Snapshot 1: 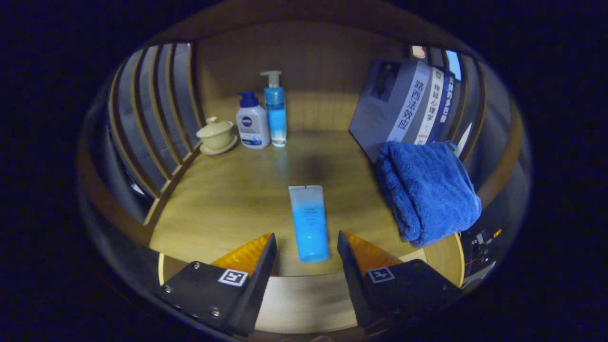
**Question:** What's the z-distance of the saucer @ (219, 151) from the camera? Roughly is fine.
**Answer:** The photo places the saucer @ (219, 151) at a depth of 30 cm.

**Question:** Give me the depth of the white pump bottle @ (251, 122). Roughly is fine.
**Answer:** From where the picture was taken, the white pump bottle @ (251, 122) is about 28 cm away.

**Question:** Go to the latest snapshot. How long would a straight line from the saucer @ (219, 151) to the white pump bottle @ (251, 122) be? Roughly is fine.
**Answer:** The distance of the saucer @ (219, 151) from the white pump bottle @ (251, 122) is about 10 cm.

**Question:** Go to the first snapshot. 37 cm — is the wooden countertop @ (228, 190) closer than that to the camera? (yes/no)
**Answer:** Yes.

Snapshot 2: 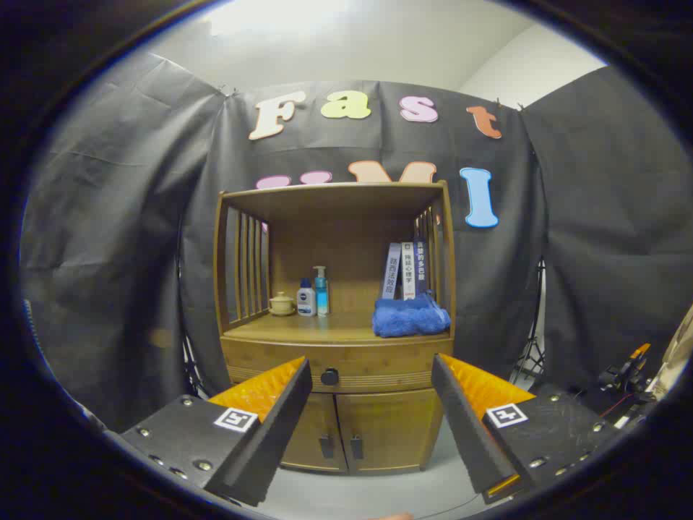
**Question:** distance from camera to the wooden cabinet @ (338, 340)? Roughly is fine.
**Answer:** In camera coordinates, the wooden cabinet @ (338, 340) has a depth of 53 cm.

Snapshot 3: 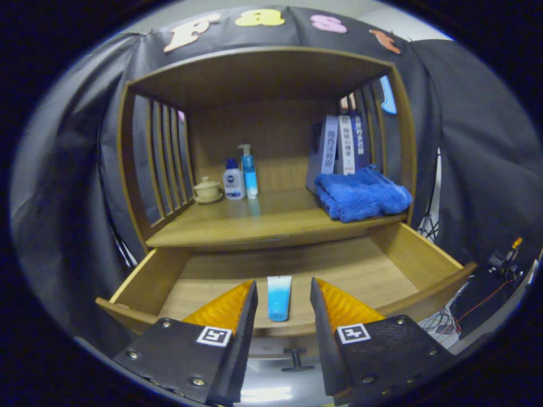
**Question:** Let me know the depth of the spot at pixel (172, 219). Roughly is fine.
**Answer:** Along the camera's viewing axis, the spot at pixel (172, 219) is 46 cm out.

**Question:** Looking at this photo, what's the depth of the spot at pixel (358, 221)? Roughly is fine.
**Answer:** The spot at pixel (358, 221) is at a depth of 35 cm.

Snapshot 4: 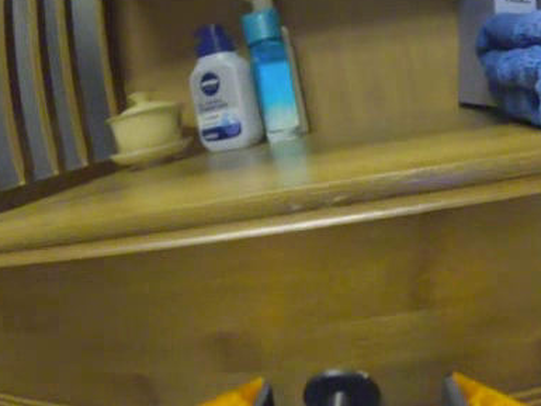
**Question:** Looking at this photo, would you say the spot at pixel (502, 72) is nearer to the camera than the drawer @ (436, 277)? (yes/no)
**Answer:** No.

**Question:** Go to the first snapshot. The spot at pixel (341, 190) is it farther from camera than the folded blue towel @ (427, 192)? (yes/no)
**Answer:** Yes.

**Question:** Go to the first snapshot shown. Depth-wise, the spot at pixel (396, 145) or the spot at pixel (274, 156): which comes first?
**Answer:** When the spot at pixel (396, 145) and the spot at pixel (274, 156) are compared by distance to the camera, the closer is the spot at pixel (396, 145).

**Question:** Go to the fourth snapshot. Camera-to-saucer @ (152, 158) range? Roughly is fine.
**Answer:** The range from the camera to the saucer @ (152, 158) is 50 cm.

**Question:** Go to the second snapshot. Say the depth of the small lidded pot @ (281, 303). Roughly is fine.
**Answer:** The distance from the camera to the small lidded pot @ (281, 303) is 82 cm.

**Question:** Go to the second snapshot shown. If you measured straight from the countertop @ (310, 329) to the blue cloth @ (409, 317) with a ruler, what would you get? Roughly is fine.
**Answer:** The countertop @ (310, 329) and the blue cloth @ (409, 317) sit about 28 cm from each other.

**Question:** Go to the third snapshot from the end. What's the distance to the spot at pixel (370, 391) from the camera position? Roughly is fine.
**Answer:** The scene depth at the spot at pixel (370, 391) is 51 cm.

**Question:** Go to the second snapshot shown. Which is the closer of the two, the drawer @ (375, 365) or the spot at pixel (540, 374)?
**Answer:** Between the drawer @ (375, 365) and the spot at pixel (540, 374), the one closer to the camera is the drawer @ (375, 365).

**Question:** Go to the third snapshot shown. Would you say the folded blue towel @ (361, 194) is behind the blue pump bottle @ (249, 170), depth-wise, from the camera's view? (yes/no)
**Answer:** No.

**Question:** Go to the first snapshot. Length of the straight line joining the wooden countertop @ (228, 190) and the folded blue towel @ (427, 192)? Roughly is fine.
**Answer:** The 3D distance between the wooden countertop @ (228, 190) and the folded blue towel @ (427, 192) comes to 29 cm.

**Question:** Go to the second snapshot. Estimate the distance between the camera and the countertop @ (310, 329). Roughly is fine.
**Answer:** The z-distance from the camera to the countertop @ (310, 329) is 64 cm.

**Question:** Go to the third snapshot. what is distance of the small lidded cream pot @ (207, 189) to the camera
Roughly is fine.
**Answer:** The small lidded cream pot @ (207, 189) appears at a camera distance of 59 cm.

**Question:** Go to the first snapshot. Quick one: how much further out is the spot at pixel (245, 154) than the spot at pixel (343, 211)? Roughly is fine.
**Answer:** The camera's distance to the spot at pixel (245, 154) is greater than its distance to the spot at pixel (343, 211) by 10 cm.

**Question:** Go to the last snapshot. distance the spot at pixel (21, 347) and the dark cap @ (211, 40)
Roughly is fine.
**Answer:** Between the spot at pixel (21, 347) and the dark cap @ (211, 40), the distance is 41 cm.

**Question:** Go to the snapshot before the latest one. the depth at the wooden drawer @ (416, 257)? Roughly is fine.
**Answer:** From the lens, the wooden drawer @ (416, 257) is about 27 cm away.

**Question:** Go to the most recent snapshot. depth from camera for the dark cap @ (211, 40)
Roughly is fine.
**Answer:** The depth of the dark cap @ (211, 40) is 47 cm.

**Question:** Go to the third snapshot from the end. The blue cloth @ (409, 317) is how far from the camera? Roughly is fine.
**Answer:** From where the picture was taken, the blue cloth @ (409, 317) is about 53 cm away.

